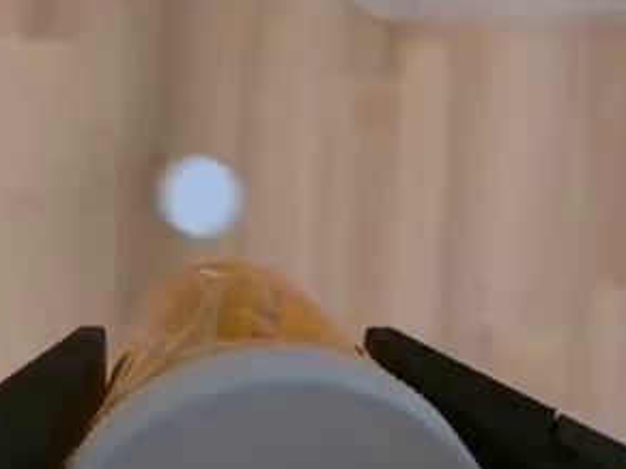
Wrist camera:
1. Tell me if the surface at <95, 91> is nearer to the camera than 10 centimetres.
No
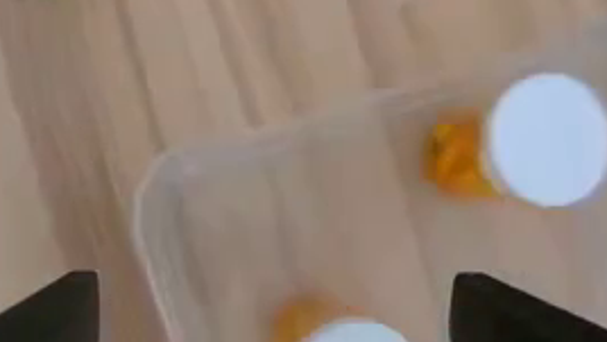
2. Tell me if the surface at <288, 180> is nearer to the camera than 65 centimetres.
Yes
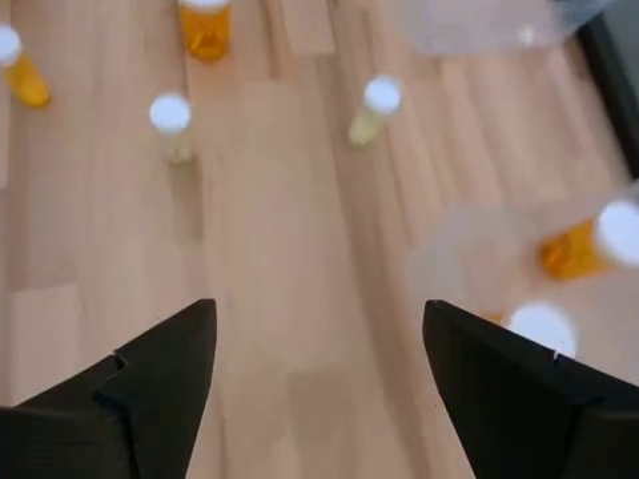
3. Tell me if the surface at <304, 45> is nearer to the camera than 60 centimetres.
Yes
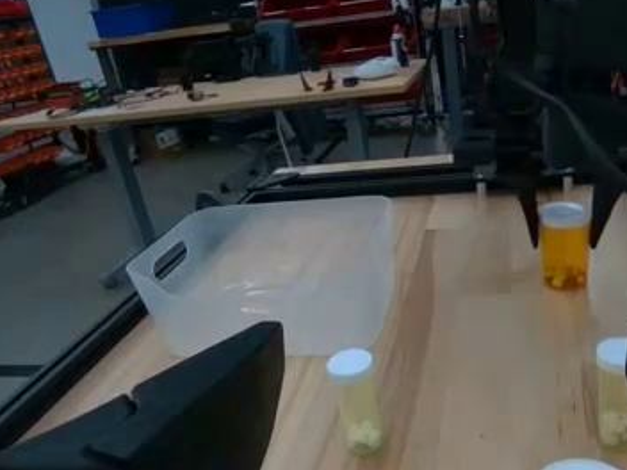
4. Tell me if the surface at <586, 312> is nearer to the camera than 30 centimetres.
No
